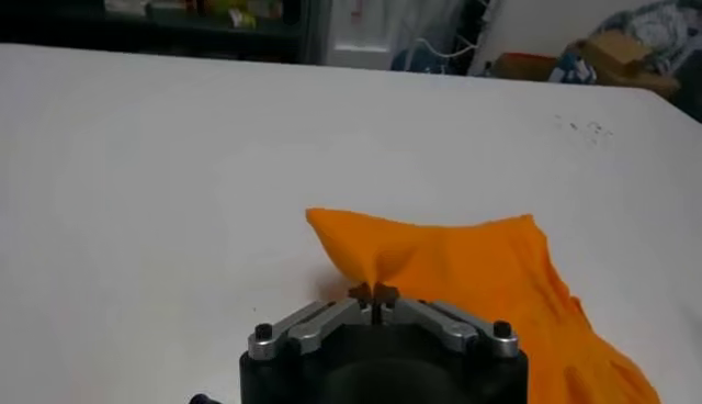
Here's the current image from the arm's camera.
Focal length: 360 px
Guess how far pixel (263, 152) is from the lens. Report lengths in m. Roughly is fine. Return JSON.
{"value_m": 0.42}
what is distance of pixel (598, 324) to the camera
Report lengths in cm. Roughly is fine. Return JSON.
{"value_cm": 34}
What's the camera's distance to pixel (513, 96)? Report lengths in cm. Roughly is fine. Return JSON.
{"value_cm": 65}
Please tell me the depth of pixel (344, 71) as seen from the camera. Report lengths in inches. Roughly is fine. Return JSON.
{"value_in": 23}
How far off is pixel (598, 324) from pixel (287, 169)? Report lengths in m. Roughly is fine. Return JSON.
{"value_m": 0.35}
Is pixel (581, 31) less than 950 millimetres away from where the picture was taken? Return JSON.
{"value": false}
